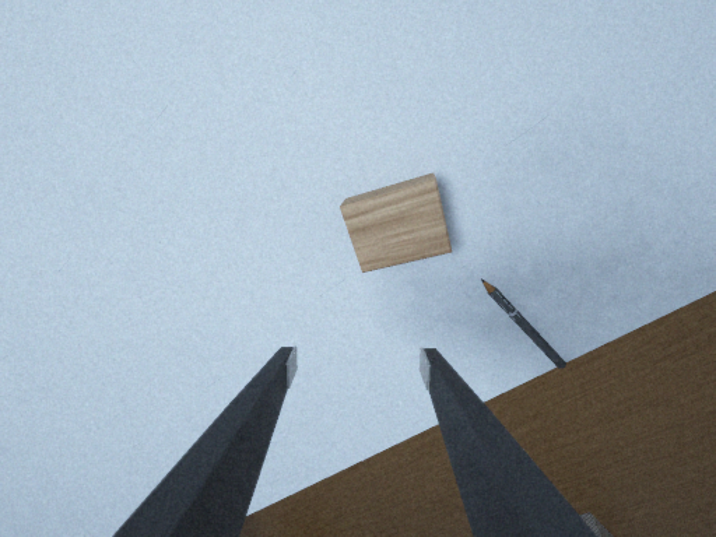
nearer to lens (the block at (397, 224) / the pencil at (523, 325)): the block
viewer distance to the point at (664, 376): 1185 millimeters
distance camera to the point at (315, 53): 214 millimeters
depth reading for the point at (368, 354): 316 millimeters
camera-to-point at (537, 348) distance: 287 millimeters
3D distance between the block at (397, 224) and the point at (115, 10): 240 millimeters
